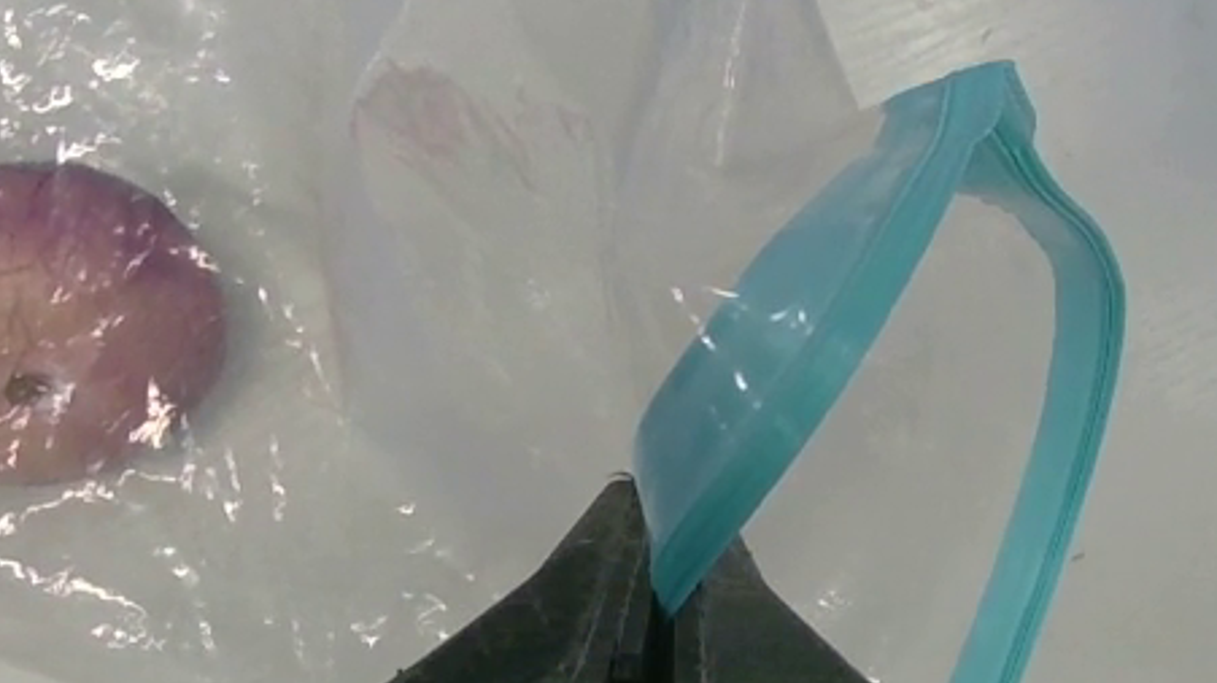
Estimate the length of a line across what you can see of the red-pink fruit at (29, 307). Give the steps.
Real span ≈ 7.8 cm
Edges: (29, 166), (29, 481)
Apparent span = 481 - 166 = 315 px
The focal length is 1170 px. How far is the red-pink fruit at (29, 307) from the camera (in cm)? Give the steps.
Depth = focal length · real span / apparent span = 1170 · 7.8 / 315 = 29.0 cm
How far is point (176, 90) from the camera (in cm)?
29.8
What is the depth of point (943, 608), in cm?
35.3
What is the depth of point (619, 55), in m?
0.33
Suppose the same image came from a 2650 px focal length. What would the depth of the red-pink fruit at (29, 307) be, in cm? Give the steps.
Depth = focal length · real span / apparent span = 2650 · 7.8 / 315 = 65.6 cm
